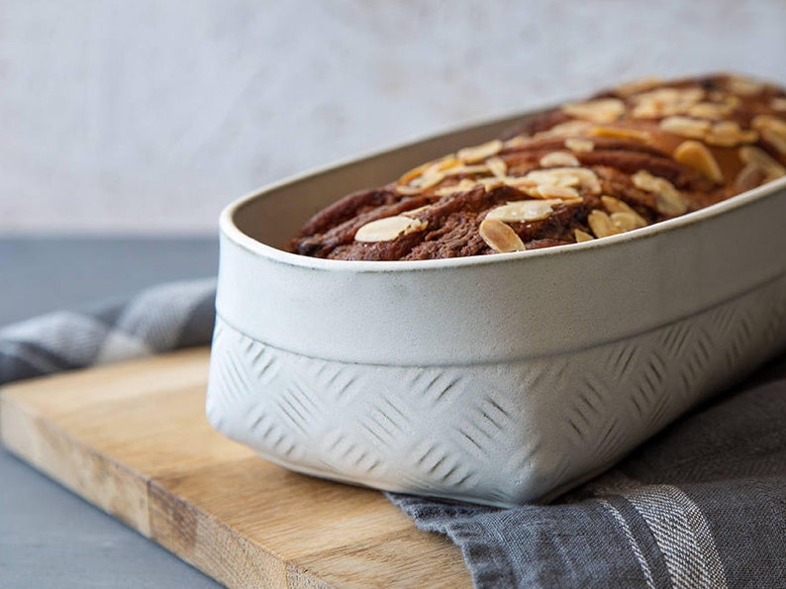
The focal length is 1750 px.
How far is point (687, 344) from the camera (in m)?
0.461
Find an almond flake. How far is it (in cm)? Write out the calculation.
Location: (523, 211)
Edges: (486, 215), (561, 202)
Span in pixels = √((561 - 486)² + (215 - 202)²) = 76 px
Actual span ≈ 2.0 cm
Distance = focal length × actual span / span in pixels = 1750 × 2.0 / 76 = 46.1 cm
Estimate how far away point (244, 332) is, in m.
0.450
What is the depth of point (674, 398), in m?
0.467
